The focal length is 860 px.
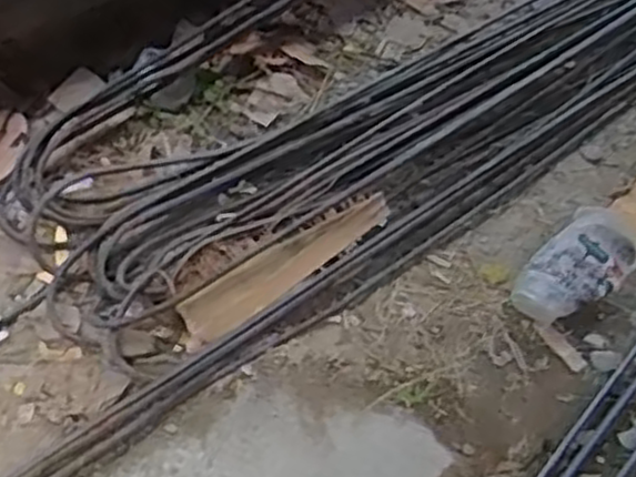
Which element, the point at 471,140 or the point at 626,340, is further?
the point at 471,140

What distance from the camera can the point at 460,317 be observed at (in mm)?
988

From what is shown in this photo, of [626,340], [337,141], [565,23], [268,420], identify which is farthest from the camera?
[565,23]

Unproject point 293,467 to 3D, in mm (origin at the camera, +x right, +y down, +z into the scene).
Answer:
(-24, 222, 839)

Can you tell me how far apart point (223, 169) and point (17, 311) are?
310 mm

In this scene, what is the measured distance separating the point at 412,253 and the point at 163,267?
300 mm

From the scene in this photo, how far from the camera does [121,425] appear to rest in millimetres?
851

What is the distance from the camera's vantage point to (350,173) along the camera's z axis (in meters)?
1.11

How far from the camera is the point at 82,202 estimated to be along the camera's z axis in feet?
3.48

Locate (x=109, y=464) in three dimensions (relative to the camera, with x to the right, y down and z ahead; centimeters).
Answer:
(-19.8, 21.5, 82.8)

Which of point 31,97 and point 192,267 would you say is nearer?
point 192,267

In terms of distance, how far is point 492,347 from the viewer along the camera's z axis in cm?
96.0

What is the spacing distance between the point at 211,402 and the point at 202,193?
0.983ft

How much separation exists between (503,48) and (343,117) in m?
0.29

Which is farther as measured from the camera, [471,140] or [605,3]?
[605,3]

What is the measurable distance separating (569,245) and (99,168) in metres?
0.58

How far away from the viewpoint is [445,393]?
90.0cm

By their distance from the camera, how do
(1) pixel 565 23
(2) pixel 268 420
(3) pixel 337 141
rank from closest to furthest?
(2) pixel 268 420
(3) pixel 337 141
(1) pixel 565 23

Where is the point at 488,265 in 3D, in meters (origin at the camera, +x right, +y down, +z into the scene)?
(0.208, 0.033, 1.048)

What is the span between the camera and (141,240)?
1.01m

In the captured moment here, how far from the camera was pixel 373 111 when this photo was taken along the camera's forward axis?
1174 mm

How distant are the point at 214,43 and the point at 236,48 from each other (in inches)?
1.93

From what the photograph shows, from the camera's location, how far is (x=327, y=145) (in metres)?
1.15
